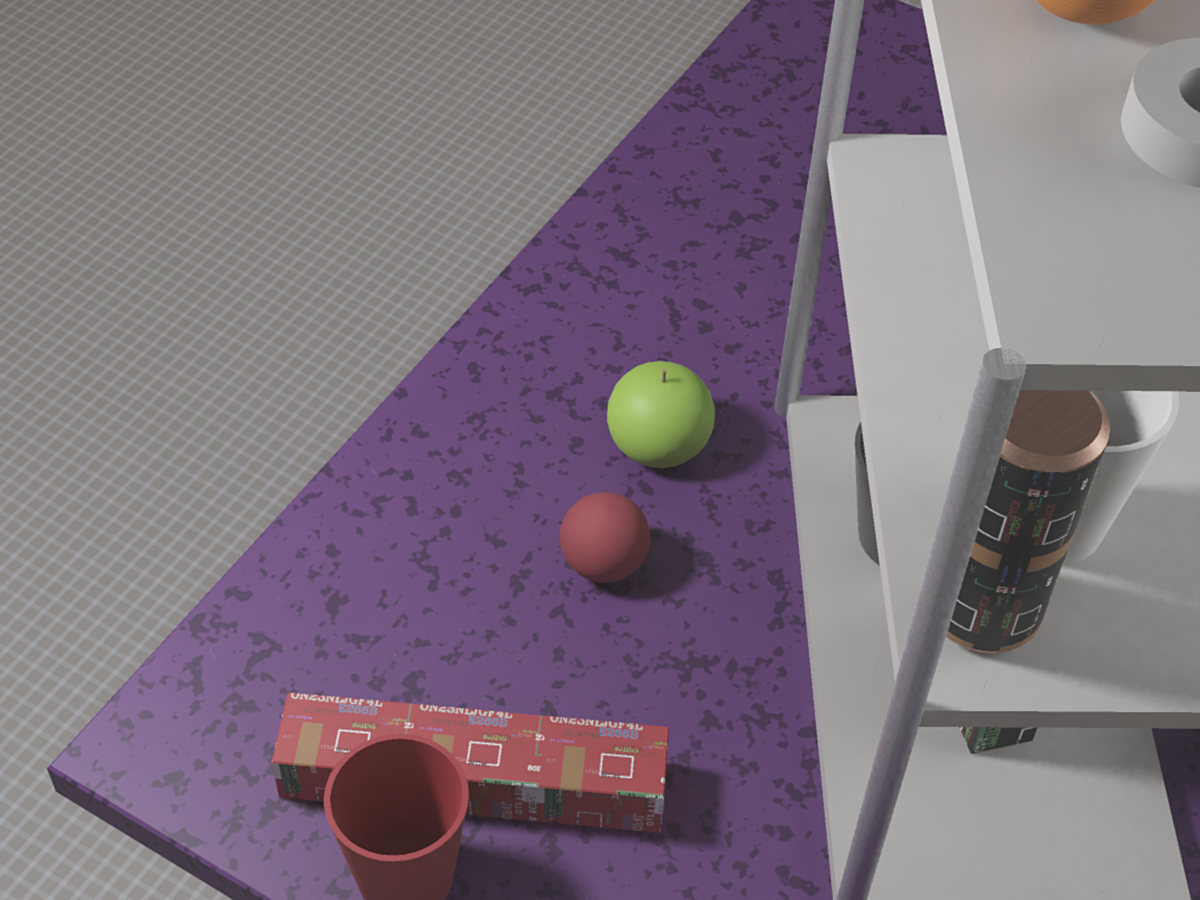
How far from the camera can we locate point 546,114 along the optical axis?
8.326 feet

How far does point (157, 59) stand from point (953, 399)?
1917 millimetres

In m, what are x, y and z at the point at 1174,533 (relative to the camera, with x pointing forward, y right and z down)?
(0.869, 0.267, 0.039)

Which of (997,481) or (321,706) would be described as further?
(321,706)

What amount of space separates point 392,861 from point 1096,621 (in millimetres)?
354

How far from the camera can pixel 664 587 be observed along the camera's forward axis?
1128mm

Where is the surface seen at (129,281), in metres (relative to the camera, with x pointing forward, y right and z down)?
(2.314, -0.581, -0.208)

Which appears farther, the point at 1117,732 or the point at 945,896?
the point at 1117,732

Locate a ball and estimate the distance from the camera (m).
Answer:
(605, 537), 1.090 m

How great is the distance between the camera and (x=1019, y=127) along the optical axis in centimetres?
71.4

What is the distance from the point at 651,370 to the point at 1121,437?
0.378 metres

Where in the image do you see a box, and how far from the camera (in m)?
(492, 758), 1.005 m

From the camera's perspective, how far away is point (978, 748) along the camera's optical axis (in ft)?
3.414

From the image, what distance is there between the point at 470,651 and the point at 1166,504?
1.359ft

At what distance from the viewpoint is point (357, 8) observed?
2.675 metres

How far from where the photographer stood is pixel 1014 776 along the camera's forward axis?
40.79 inches

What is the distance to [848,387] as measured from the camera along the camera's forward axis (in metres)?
1.236

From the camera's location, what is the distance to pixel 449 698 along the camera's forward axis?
1074 millimetres
